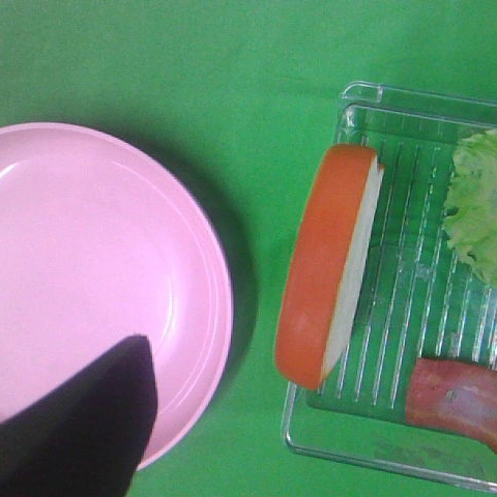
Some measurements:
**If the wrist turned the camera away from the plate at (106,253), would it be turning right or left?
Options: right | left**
right

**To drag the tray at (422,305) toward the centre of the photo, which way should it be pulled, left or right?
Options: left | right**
left

